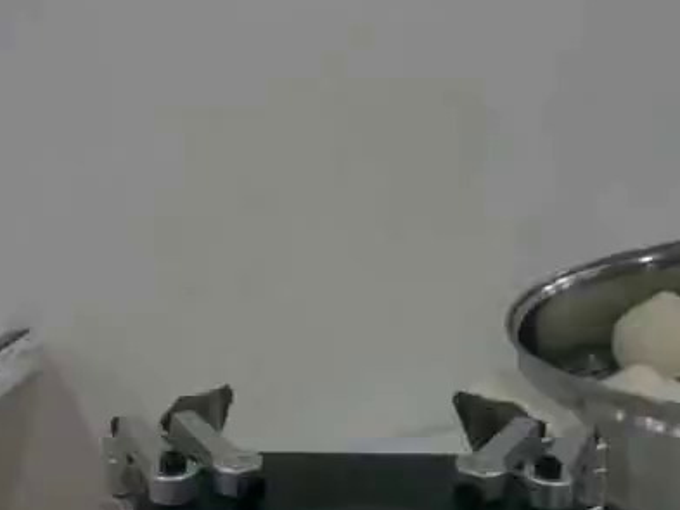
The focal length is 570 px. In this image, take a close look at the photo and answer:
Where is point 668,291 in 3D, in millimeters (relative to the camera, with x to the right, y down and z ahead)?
(260, 29, 460)

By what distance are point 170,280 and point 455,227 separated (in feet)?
1.092

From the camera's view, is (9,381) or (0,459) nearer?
(9,381)

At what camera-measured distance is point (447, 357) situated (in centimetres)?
67.9

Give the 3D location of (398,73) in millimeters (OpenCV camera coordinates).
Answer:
(63, -195, 616)

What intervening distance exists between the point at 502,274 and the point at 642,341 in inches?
9.85

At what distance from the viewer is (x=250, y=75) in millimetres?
615

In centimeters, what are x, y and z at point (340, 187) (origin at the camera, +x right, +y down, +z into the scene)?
(-0.1, -7.5, 63.9)

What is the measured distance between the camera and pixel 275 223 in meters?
0.645

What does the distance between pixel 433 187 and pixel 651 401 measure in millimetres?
414

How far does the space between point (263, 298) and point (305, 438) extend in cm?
18.3

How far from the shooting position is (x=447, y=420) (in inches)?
27.24

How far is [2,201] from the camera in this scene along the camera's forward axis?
0.630m

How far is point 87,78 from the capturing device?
61.1 cm

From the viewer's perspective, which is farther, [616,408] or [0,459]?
[0,459]

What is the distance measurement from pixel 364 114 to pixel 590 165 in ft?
0.829

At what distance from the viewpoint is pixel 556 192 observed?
2.096ft

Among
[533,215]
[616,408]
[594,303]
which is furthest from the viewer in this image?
[533,215]

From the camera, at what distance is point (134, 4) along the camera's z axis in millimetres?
599

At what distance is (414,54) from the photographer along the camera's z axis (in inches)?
24.11

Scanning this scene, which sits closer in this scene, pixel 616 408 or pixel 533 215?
pixel 616 408

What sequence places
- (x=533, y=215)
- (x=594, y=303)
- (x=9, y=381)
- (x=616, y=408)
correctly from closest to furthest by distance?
1. (x=616, y=408)
2. (x=594, y=303)
3. (x=9, y=381)
4. (x=533, y=215)

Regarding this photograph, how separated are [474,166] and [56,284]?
49.7 cm
